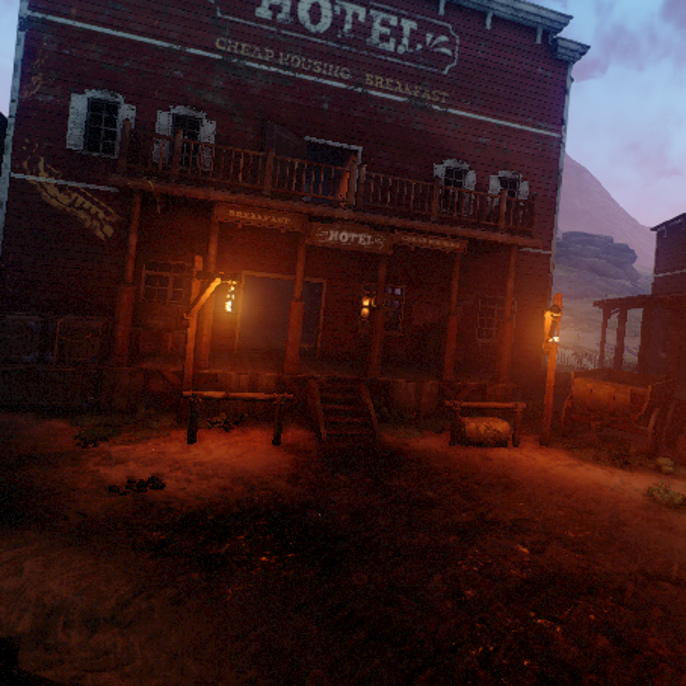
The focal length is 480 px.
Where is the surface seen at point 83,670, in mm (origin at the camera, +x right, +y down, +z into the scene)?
(-1862, 2335, 3883)

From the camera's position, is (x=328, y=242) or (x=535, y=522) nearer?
(x=535, y=522)

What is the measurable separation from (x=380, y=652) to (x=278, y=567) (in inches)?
58.7

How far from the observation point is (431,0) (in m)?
13.8

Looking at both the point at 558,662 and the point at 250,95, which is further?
the point at 250,95

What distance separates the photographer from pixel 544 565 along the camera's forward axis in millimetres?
5814

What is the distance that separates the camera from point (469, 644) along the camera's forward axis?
14.5ft

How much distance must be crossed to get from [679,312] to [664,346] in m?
6.30

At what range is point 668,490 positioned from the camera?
8.26 meters

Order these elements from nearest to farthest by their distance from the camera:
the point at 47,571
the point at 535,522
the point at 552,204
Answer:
the point at 47,571
the point at 535,522
the point at 552,204

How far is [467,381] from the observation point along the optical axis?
41.0ft

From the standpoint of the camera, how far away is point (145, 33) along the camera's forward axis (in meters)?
12.1

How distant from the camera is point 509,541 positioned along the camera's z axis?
6.32 meters

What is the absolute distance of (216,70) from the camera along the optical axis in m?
12.6

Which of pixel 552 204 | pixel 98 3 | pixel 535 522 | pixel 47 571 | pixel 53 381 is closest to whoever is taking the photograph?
pixel 47 571

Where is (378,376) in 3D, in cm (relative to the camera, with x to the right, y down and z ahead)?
(89, 77, 1186)

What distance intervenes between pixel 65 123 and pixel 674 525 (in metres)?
15.2

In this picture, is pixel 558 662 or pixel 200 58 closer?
pixel 558 662

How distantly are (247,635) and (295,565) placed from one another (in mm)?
1125

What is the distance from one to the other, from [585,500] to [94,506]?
7121 millimetres

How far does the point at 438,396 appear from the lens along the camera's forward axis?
1251cm

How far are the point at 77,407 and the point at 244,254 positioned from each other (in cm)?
552

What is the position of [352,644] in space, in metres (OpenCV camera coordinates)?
(0.10, 2.48, 4.34)
